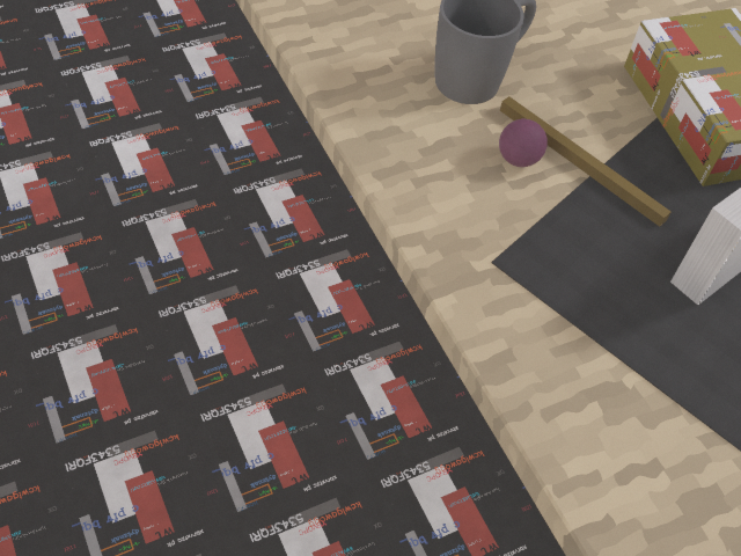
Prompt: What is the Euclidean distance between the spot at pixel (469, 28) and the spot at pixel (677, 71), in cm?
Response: 18

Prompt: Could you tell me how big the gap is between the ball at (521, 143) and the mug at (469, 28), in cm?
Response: 5

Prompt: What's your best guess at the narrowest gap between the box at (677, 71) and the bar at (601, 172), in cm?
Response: 5

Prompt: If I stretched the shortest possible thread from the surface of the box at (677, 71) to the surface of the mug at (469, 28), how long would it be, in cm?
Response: 9

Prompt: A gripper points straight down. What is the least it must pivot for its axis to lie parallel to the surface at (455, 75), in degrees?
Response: 6

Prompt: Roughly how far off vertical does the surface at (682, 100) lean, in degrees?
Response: 0

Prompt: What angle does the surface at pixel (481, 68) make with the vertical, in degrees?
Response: 4

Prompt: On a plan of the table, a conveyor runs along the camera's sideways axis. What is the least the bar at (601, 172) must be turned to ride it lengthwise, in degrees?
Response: 46

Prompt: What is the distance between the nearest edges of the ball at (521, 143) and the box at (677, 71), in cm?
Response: 12

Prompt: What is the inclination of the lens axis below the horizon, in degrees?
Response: 53

